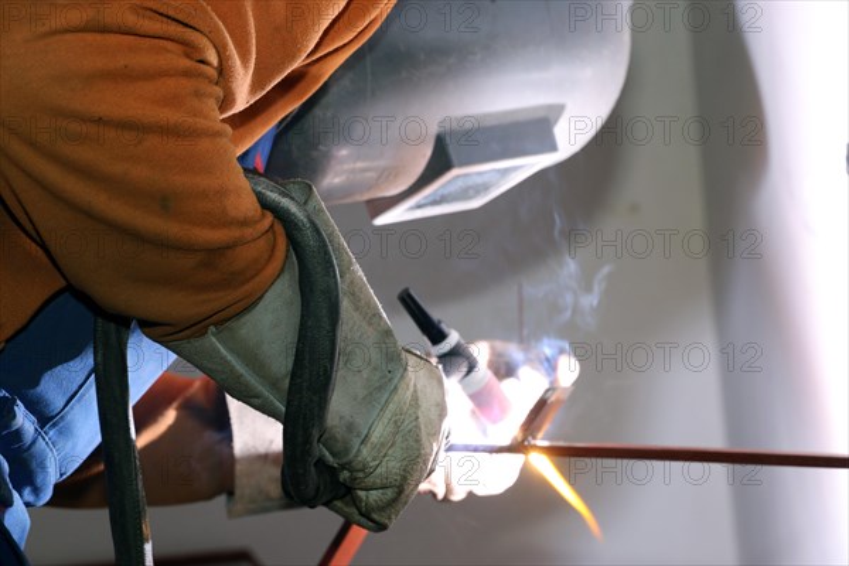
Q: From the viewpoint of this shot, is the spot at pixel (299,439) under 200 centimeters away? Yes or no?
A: yes
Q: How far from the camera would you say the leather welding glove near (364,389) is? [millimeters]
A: roughly 1173 millimeters
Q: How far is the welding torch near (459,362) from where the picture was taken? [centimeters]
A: roughly 141.7 centimeters
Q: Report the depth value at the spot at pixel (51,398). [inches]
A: roughly 49.5 inches
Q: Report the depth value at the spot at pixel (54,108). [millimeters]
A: roughly 1018 millimeters
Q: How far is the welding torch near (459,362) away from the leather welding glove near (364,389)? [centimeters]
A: roughly 25.6 centimeters
